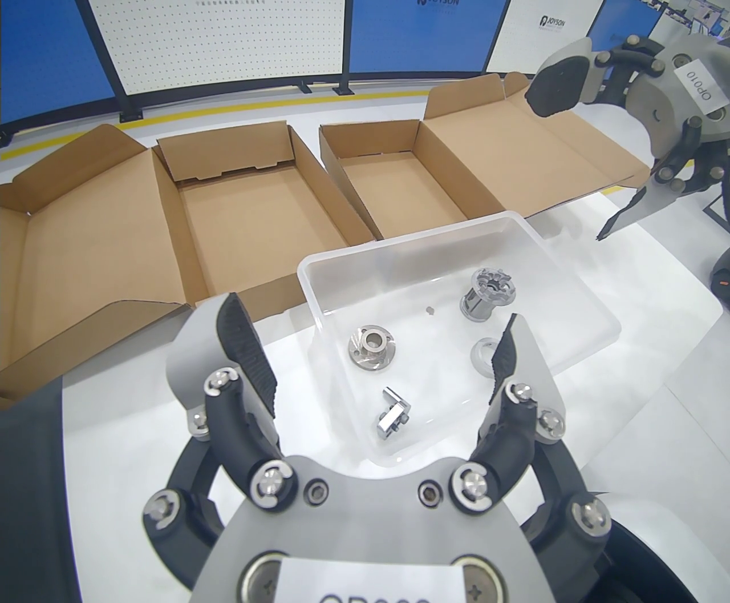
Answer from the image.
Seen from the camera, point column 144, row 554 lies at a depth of 0.213 m.
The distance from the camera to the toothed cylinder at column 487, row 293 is 0.336 m.
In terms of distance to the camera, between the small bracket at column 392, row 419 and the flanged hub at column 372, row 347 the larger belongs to the flanged hub.
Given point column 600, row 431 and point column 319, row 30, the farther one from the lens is point column 319, row 30.
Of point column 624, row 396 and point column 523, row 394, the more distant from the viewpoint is point column 624, row 396.
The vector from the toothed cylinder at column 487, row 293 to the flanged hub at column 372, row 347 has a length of 0.157 m.
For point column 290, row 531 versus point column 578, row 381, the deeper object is point column 578, row 381.
